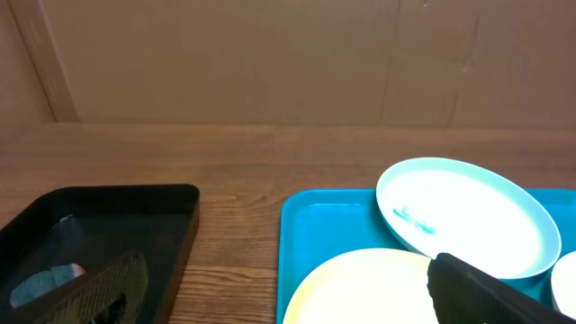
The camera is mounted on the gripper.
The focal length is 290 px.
How far apart sideways are the gripper tips and the blue plate seen at (468, 216), and in what direction?
A: left by 22 centimeters
B: right by 22 centimeters
Answer: B: right by 22 centimeters
Robot self-check: advance 28 centimeters in gripper direction; still short of the blue plate seen at (468, 216)?
A: No
B: Yes
Answer: A: No
